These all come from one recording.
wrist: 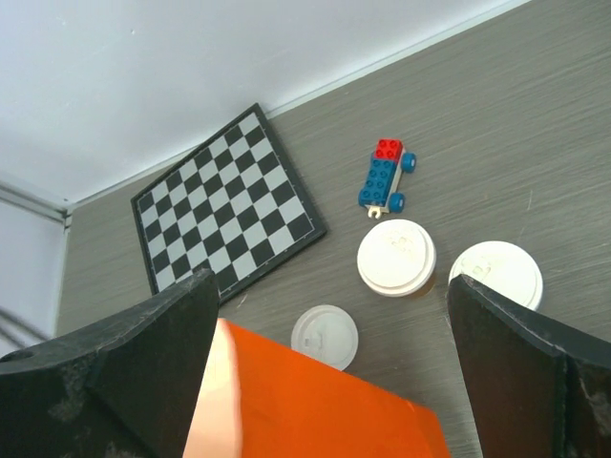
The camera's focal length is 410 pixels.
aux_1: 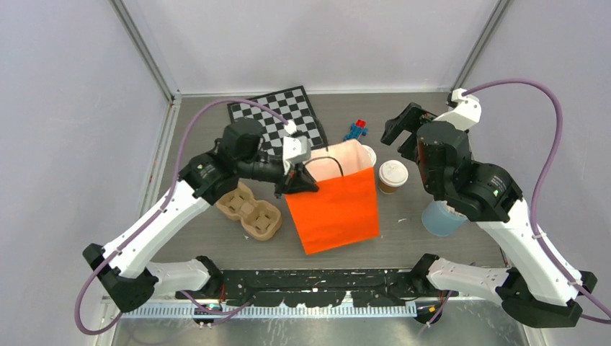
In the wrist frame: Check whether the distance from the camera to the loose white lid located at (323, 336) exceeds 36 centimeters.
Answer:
yes
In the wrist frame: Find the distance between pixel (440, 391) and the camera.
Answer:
46.9 centimeters
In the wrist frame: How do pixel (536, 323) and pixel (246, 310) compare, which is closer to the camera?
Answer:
pixel (536, 323)
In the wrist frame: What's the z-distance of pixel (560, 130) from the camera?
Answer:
51.1 centimeters
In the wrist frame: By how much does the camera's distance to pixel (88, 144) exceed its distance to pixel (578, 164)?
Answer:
33.8 centimeters
